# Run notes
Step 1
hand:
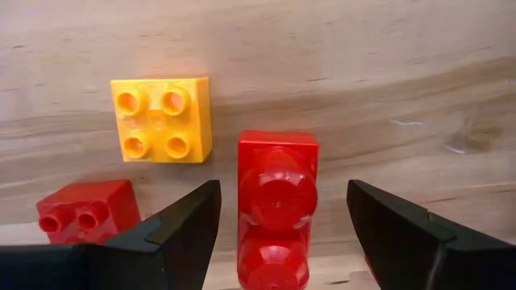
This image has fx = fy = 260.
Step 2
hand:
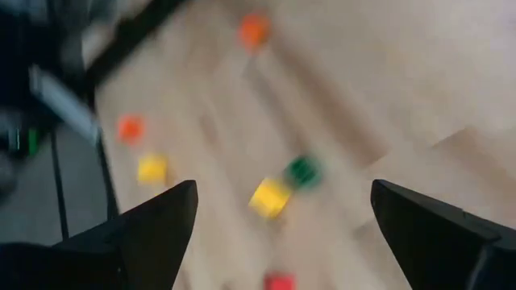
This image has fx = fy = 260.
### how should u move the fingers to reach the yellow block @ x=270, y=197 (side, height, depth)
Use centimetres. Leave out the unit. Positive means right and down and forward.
-0.2, +10.7, +16.7

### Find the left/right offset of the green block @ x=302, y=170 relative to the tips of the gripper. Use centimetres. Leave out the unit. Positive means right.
+3.5

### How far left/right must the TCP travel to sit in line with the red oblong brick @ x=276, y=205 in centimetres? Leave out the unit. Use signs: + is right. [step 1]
-0.6

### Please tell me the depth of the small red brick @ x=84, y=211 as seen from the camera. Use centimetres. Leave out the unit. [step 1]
10.7

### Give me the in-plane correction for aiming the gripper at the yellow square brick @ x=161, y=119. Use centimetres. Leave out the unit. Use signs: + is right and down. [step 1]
-4.8, -3.1

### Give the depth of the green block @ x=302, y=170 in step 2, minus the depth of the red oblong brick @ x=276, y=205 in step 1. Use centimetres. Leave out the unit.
22.7

